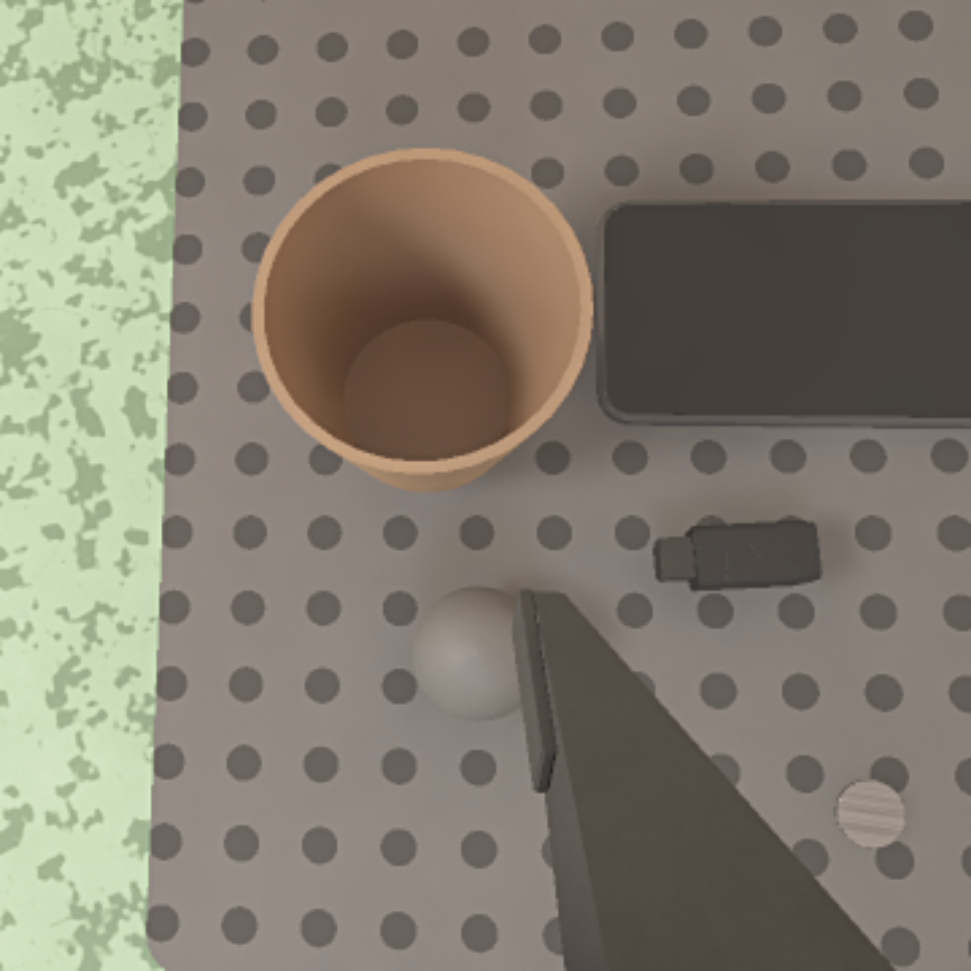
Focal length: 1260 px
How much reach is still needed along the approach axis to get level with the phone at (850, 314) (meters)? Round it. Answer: 0.24 meters
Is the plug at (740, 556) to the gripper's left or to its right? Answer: Right
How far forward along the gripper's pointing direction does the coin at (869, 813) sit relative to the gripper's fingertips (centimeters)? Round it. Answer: 12 centimeters
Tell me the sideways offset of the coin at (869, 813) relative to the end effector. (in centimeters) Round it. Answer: 18 centimeters to the right
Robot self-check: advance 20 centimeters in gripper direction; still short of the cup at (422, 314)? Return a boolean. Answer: True
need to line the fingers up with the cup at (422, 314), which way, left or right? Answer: Right
